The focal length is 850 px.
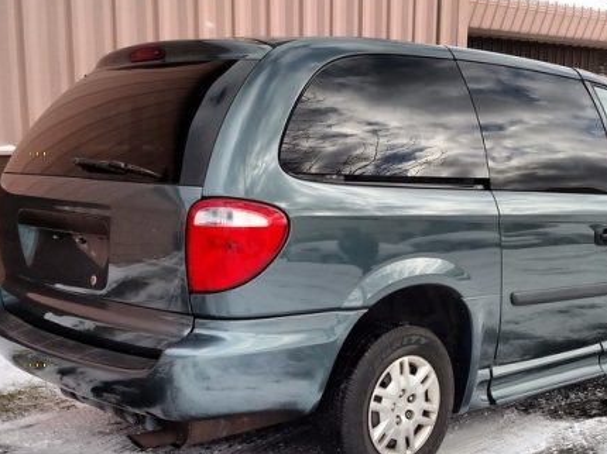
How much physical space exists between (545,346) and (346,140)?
5.10 feet

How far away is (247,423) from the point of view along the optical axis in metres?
3.07

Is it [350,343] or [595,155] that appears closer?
[350,343]

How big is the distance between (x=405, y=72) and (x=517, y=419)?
2.00 meters

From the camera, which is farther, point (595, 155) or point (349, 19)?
point (349, 19)

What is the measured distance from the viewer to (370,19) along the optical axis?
7714mm

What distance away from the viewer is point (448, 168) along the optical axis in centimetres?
364

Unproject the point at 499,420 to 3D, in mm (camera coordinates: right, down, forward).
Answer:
(1040, 1031, 4434)

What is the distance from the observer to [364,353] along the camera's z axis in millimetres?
3328

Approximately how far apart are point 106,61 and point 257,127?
110 cm

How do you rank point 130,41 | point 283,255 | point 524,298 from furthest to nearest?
point 130,41 > point 524,298 > point 283,255

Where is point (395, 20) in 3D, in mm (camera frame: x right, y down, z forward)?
(846, -1880, 7906)

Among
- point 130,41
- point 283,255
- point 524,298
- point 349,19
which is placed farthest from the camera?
point 349,19

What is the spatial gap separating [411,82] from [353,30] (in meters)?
4.14

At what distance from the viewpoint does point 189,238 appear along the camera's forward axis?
2.92m

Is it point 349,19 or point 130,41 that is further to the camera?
point 349,19

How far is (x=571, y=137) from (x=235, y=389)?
7.49 ft

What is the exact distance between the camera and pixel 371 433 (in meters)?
3.43

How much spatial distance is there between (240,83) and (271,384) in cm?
109

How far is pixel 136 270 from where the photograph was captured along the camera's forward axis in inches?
121

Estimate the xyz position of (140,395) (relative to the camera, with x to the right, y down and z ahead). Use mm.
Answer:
(-570, 590, 2935)

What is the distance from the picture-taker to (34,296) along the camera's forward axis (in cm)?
354

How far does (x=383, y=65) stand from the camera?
139 inches
